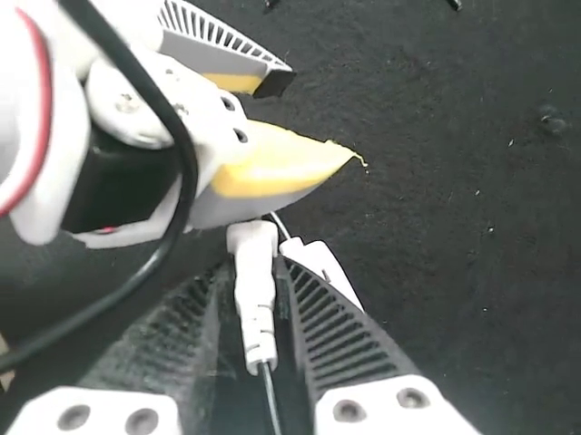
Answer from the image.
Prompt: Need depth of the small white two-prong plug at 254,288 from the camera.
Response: The small white two-prong plug at 254,288 has a depth from the camera of 11.6 cm.

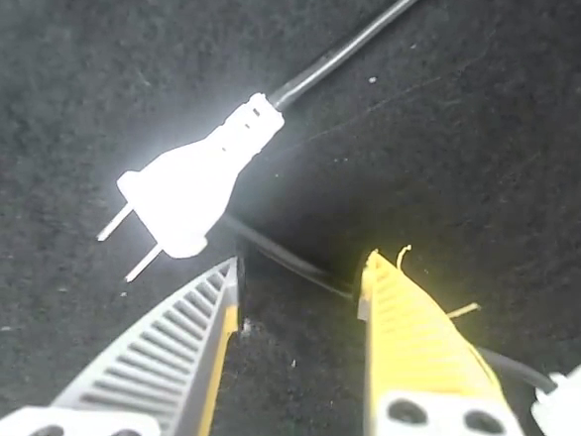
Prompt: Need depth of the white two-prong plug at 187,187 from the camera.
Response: The white two-prong plug at 187,187 has a depth from the camera of 10.5 cm.

